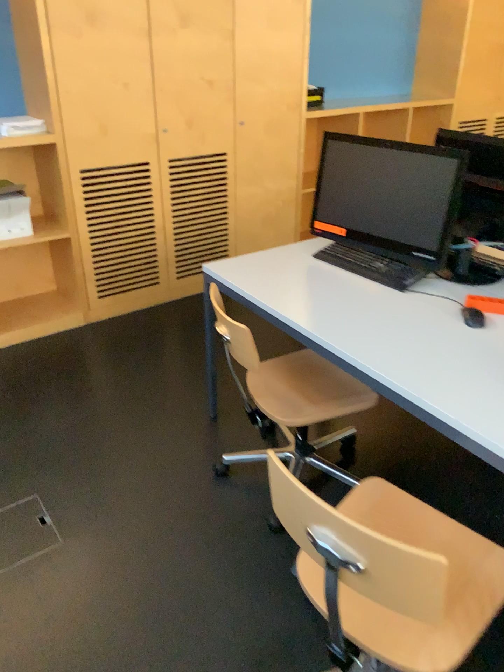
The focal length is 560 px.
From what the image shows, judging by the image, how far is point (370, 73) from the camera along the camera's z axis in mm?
4402

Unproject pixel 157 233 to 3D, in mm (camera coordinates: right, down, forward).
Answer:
(-570, -579, 3400)

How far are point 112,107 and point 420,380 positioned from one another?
2331 millimetres

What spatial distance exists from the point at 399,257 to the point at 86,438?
4.85 feet

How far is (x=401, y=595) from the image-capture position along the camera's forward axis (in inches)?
35.9

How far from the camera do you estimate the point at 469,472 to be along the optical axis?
7.10 ft

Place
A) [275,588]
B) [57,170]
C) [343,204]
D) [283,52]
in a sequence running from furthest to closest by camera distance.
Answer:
[283,52] → [57,170] → [343,204] → [275,588]

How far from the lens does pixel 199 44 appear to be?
123 inches

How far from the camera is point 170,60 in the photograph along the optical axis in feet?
10.0

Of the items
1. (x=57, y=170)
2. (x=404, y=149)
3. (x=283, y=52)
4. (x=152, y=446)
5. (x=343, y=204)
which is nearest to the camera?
(x=404, y=149)

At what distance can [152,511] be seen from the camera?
1993 millimetres

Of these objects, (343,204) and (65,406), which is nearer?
(343,204)

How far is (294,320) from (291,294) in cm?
18

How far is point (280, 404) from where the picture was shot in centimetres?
187

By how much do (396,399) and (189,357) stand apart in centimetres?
171

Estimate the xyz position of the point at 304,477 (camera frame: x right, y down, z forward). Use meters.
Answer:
(0.18, 0.51, 1.90)

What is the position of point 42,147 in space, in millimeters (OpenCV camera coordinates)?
(-1122, -976, 2996)

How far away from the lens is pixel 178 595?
5.58 feet

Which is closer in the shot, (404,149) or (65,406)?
(404,149)

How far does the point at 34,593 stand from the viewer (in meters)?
1.70

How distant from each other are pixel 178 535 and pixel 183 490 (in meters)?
0.21

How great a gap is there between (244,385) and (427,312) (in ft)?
2.22

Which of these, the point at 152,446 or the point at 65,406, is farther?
the point at 65,406
